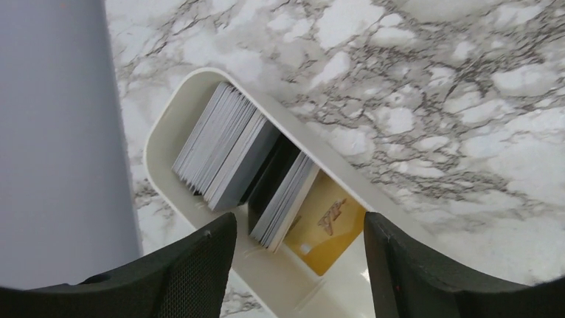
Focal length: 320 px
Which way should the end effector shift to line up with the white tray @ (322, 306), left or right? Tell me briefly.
Right.

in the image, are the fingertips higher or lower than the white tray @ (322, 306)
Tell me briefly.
In the image, the fingertips appear higher than the white tray @ (322, 306).

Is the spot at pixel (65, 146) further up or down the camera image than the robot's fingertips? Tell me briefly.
In the camera image, the spot at pixel (65, 146) appears further up.

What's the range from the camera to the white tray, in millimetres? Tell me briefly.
Roughly 254 mm.

